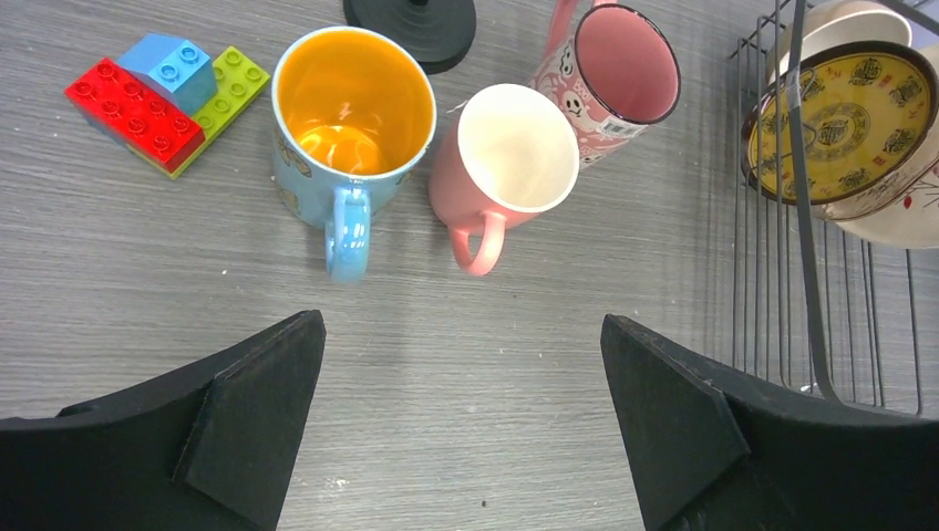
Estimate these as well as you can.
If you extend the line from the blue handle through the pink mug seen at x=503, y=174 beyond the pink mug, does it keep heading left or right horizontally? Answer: right
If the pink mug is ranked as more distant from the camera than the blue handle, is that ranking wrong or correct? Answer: correct
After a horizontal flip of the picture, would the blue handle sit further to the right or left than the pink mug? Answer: right
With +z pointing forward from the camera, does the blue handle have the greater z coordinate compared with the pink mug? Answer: no
